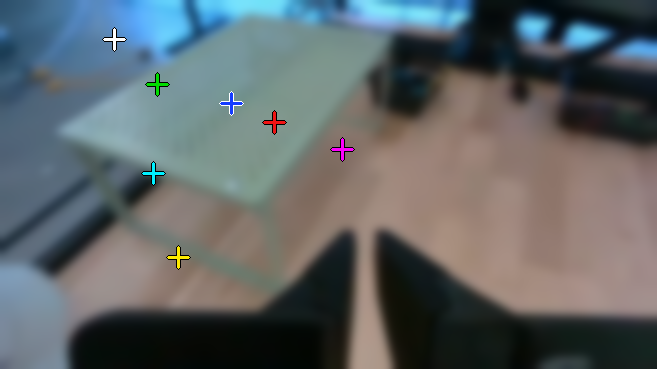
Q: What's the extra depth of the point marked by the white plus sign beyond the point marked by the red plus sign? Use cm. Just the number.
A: 249.5
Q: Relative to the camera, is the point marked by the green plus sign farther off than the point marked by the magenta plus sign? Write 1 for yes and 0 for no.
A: 0
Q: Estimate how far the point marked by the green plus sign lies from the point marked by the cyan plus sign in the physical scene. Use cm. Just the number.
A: 13.6
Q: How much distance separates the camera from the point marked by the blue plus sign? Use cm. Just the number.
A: 33.7
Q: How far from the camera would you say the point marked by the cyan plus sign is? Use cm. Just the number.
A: 28.4
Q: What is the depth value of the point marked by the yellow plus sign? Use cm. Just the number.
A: 38.9
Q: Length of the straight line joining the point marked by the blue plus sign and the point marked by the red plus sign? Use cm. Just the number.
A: 6.1
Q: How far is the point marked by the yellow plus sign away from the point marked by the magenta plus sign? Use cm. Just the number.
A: 27.4
